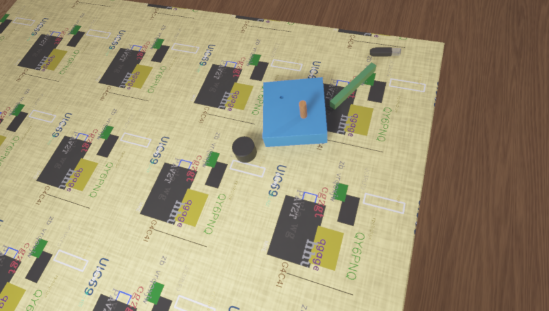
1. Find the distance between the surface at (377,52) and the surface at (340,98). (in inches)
Roughly 4.6 inches.
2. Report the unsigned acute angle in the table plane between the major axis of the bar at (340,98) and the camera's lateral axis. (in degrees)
Roughly 44°.
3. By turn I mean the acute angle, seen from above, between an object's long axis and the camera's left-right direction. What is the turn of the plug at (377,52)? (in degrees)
Roughly 6°.
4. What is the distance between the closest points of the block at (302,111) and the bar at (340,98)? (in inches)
Roughly 0.4 inches.
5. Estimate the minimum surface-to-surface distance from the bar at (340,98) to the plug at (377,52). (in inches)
Roughly 1.0 inches.
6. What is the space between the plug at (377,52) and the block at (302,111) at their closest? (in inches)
Roughly 4.3 inches.
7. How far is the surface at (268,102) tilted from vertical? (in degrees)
Roughly 90°.
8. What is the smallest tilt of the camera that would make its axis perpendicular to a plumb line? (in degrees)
Roughly 63°.
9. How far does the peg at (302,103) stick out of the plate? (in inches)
Roughly 1.3 inches.
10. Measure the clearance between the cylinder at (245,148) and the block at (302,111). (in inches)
Roughly 0.6 inches.
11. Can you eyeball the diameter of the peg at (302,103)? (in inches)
Roughly 0.4 inches.
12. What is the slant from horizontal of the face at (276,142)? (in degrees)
Roughly 90°.
